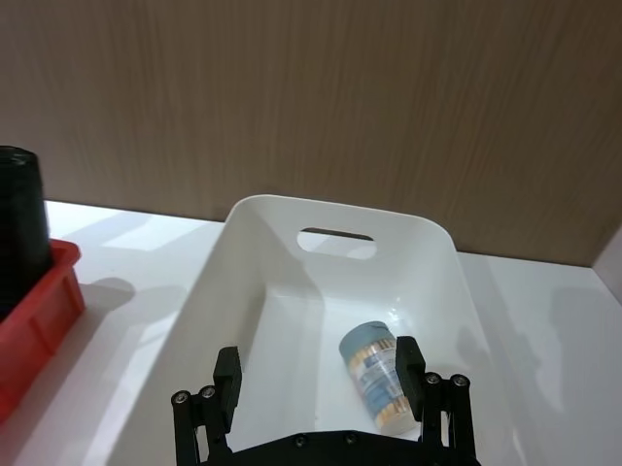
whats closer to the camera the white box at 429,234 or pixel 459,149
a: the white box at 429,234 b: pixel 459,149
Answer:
a
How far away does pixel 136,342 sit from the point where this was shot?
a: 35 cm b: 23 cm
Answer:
a
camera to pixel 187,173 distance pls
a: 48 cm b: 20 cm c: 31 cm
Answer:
a
